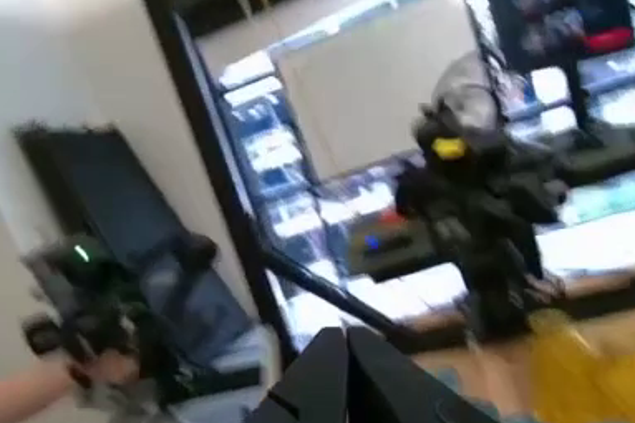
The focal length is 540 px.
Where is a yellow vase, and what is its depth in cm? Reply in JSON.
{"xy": [567, 397], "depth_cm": 47.1}
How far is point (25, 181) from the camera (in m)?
3.167
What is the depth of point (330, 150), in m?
3.680
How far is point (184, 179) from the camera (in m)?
3.785
